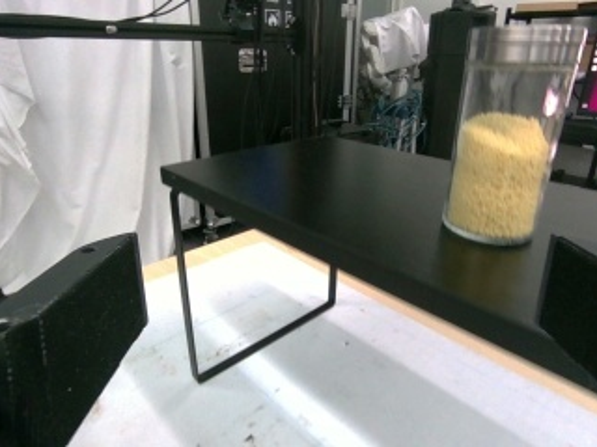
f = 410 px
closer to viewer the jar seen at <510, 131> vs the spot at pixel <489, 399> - The jar seen at <510, 131>.
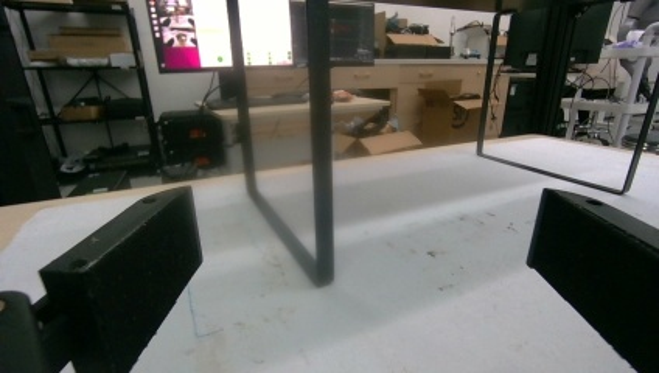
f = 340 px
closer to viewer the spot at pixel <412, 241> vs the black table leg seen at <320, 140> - The black table leg seen at <320, 140>.
